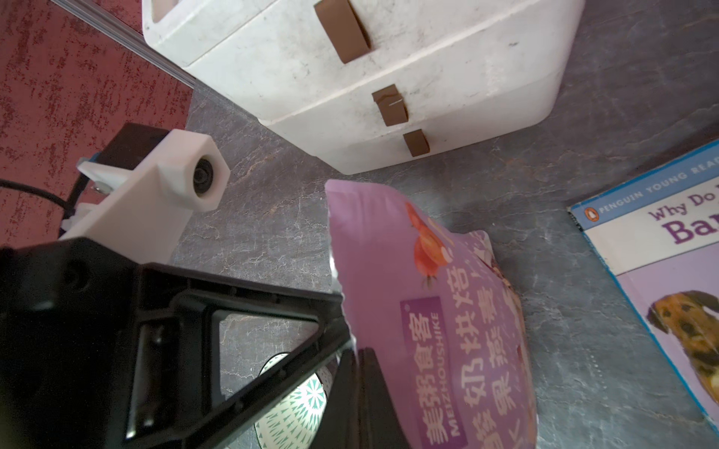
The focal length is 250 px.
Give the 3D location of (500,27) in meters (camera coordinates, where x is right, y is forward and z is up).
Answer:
(0.093, 0.161, 0.115)

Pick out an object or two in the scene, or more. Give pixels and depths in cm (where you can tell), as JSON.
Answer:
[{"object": "bowl", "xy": [296, 408], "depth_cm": 33.3}, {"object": "pouch", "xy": [427, 310]}, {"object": "white foam drawer box", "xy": [350, 58], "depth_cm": 16.9}]

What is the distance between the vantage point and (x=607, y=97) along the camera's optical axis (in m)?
0.243

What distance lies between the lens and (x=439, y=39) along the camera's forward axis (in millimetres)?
169

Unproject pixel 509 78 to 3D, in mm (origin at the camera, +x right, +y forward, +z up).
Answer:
(124, 203, 107)

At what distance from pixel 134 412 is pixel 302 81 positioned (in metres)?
0.202

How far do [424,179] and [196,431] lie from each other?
0.983 feet

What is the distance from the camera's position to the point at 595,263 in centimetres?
22.7

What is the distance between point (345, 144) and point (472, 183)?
0.152 metres

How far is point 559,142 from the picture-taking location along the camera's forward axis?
0.842ft

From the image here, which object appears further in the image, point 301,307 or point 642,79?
point 642,79

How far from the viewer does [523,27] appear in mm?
162

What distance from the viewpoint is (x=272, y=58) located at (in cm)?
17.9

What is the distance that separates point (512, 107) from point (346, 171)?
211 mm

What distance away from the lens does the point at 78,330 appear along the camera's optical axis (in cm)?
7.6

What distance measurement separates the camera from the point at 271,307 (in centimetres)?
10.1

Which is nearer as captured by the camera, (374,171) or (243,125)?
(374,171)

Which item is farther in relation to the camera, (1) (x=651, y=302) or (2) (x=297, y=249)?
(2) (x=297, y=249)
